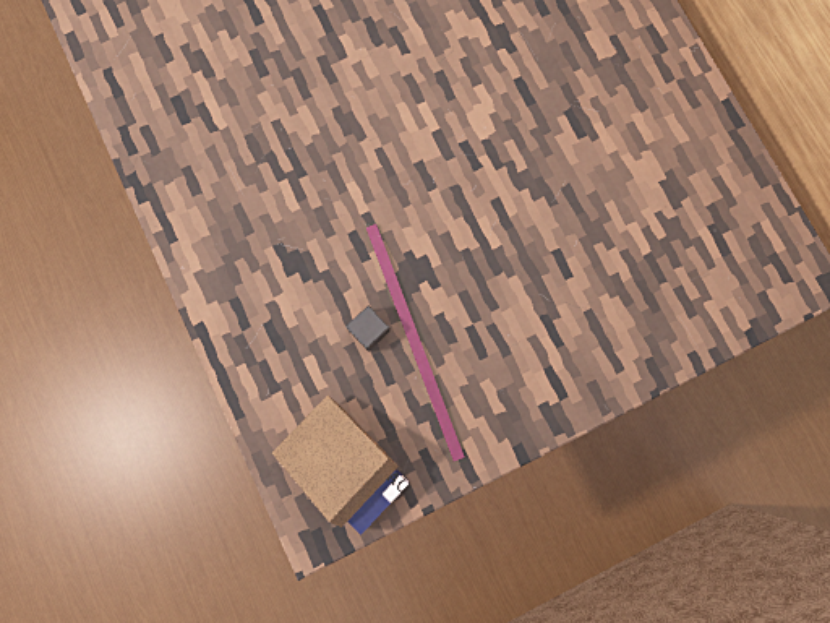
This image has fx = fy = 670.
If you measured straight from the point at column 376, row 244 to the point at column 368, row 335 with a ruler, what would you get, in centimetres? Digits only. 10.7
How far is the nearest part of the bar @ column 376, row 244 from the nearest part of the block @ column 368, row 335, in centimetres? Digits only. 1.4
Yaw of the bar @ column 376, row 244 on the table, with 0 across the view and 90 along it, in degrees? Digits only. 69
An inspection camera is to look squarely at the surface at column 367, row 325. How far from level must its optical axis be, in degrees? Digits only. 90
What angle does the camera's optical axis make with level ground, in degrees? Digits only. 81
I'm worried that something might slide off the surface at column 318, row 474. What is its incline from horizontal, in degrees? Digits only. 26
